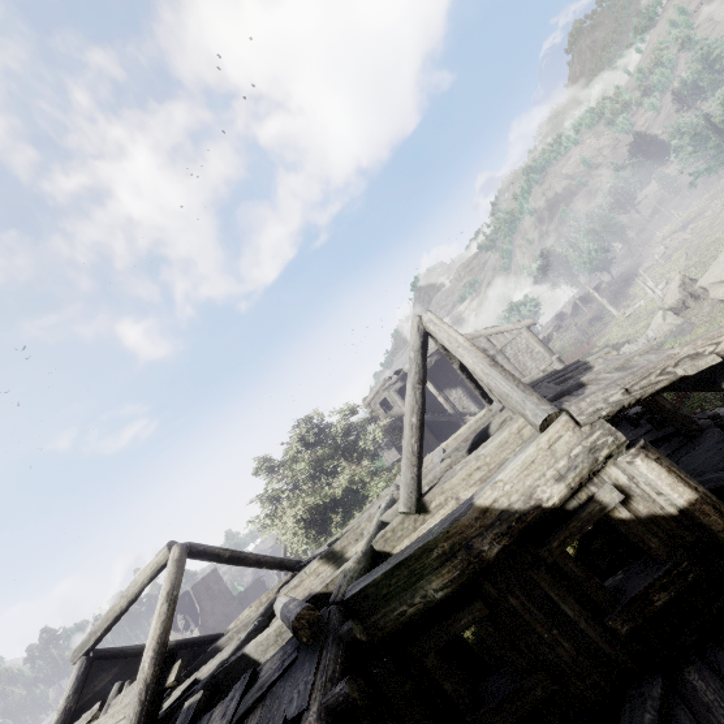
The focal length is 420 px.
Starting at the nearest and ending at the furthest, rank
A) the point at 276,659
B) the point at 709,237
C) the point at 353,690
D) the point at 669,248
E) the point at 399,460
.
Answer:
1. the point at 353,690
2. the point at 276,659
3. the point at 399,460
4. the point at 709,237
5. the point at 669,248

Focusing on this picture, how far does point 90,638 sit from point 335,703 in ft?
37.9

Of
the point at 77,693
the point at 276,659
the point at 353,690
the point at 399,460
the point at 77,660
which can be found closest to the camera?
the point at 353,690

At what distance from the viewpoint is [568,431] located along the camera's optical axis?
5.78 meters

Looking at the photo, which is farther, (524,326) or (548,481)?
(524,326)

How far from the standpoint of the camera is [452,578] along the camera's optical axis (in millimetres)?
5895

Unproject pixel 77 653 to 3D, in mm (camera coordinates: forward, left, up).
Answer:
(12367, 8337, -8566)

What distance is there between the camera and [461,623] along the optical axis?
5868 mm

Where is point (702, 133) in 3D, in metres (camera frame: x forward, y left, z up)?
(41.46, -34.33, 22.95)

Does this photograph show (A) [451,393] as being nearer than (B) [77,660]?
No

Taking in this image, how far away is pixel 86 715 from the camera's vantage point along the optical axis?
937cm

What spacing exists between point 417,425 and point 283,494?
17449 mm

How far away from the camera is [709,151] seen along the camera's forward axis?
137 ft

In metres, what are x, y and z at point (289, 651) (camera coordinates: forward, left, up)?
(6.22, 1.06, -4.31)

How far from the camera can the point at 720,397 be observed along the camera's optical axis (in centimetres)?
1299

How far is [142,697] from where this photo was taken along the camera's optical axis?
8.06 meters

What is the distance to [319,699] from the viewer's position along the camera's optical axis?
4.80 m

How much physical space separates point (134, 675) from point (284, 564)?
5312 millimetres

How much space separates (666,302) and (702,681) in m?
28.3

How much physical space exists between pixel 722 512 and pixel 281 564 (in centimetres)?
1274

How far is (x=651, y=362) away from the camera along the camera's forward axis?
5.74m

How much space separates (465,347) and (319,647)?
557cm

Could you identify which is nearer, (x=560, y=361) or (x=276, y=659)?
(x=276, y=659)
